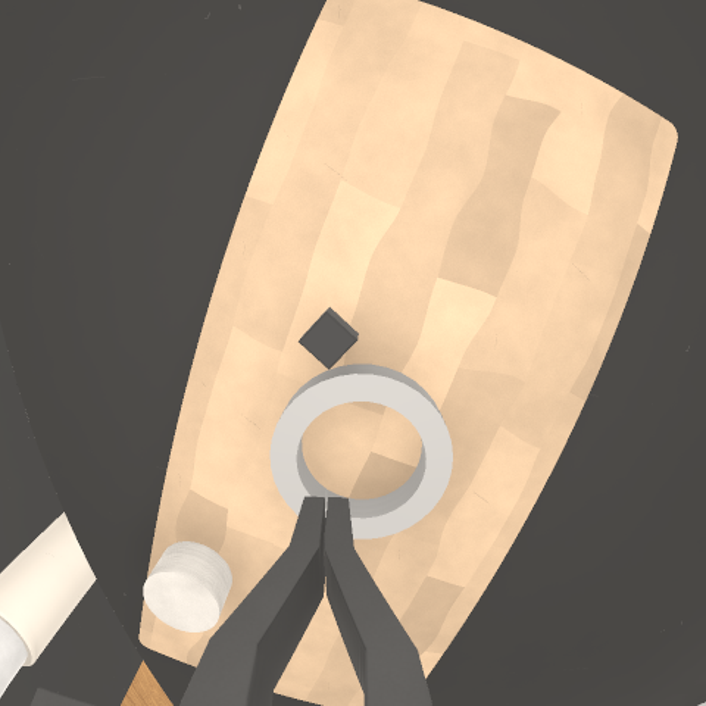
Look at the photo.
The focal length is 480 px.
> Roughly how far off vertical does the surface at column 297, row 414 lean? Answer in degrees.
89
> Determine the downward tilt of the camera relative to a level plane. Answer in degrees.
78
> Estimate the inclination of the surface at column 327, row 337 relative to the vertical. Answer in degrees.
90
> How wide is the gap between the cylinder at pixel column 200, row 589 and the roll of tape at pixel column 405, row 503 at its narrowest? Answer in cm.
8.3
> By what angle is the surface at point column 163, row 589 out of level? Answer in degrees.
0
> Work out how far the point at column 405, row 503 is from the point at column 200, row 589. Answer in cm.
14.9
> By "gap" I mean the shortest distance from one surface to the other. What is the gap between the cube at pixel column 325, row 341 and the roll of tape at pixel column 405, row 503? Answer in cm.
0.4
